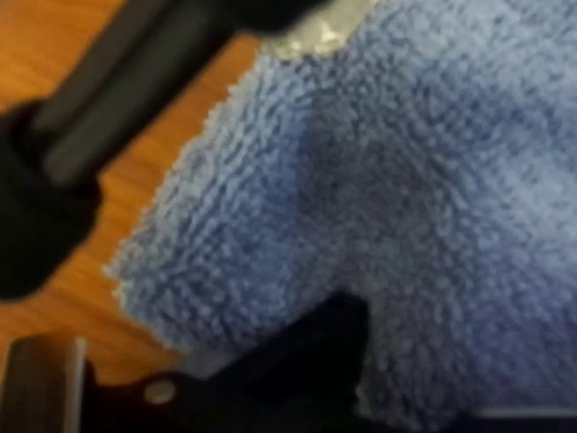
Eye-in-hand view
### What's the depth to the towel at (574, 135)?
(A) 12 cm (B) 21 cm
A

### Report the point-to-point distance between the surface at (4, 68) and the surface at (539, 58).
(A) 6 cm (B) 43 cm (C) 12 cm (D) 23 cm
C

### Tell which is farther away: the surface at (545, 52) or the surface at (12, 56).
(A) the surface at (545, 52) (B) the surface at (12, 56)
B

### Report the depth value at the surface at (434, 312).
(A) 13 cm (B) 6 cm (C) 27 cm
A

### What distance separates the surface at (12, 56) from the towel at (574, 135)?
(A) 13 cm (B) 9 cm
A

### How far is it from the surface at (383, 278) over to the surface at (545, 52)?
(A) 9 cm (B) 4 cm (C) 6 cm
C

### Depth comparison between the surface at (4, 68) and the surface at (539, 58): which is farther?
(A) the surface at (539, 58) (B) the surface at (4, 68)
B

